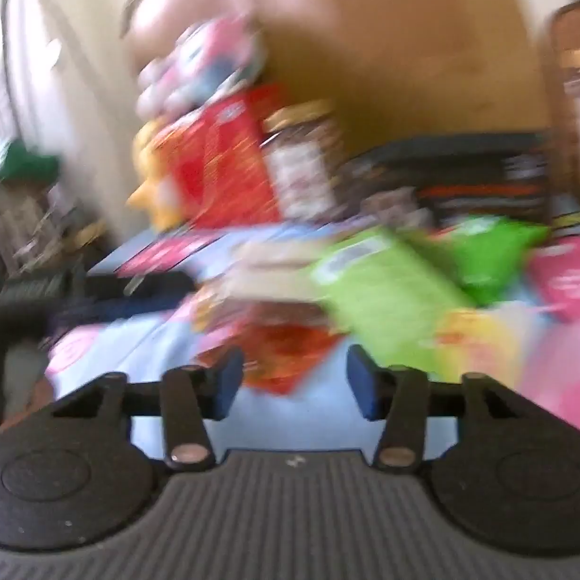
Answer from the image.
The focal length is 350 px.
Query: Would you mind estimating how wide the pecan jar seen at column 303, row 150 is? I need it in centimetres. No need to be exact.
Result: 10
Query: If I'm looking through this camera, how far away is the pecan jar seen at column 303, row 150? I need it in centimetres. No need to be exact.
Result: 40
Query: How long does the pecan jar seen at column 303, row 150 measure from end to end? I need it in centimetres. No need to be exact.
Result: 15
